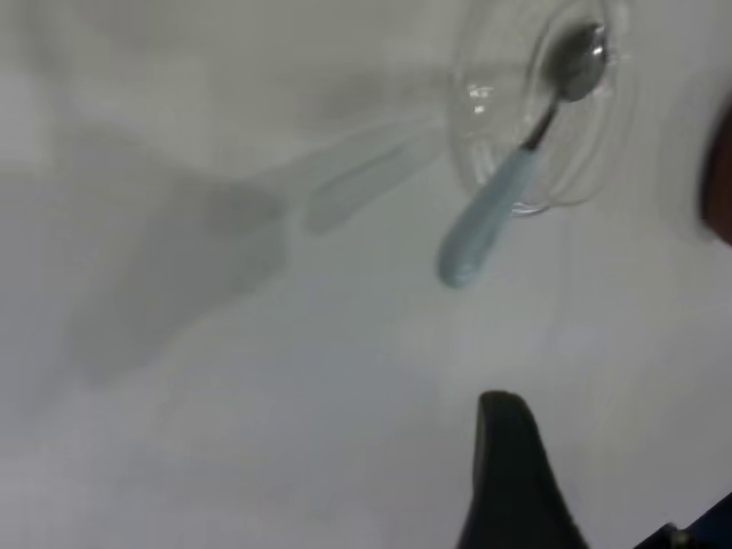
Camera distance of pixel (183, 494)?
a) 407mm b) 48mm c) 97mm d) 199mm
d)
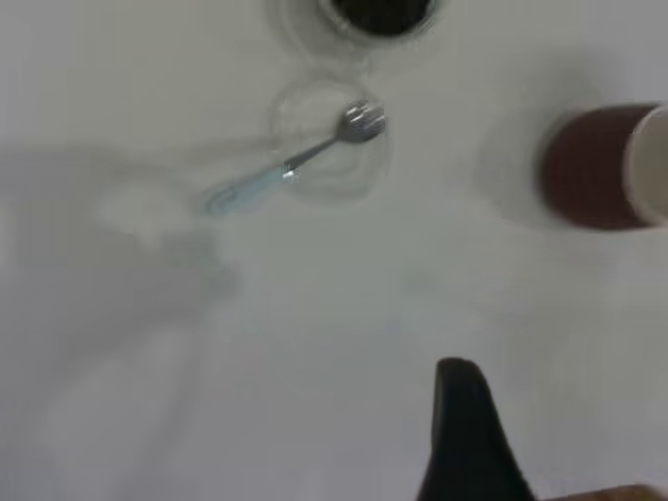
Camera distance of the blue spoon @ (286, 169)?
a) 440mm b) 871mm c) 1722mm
a)
